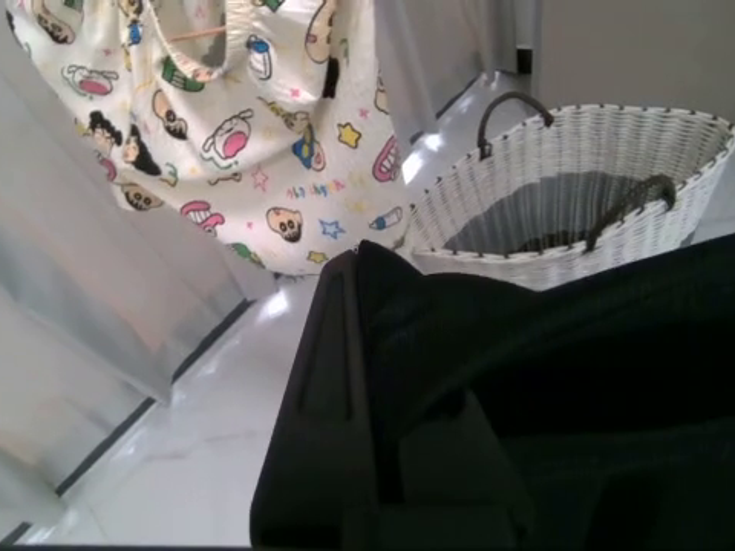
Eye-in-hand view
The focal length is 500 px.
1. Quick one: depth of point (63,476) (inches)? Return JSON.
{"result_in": 47}
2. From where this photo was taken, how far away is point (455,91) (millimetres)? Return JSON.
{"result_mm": 1864}
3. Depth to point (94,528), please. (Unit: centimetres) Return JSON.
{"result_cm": 111}
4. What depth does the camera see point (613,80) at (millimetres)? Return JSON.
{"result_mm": 1468}
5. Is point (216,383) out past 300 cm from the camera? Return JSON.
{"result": false}
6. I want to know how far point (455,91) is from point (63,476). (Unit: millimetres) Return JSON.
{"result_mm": 1758}
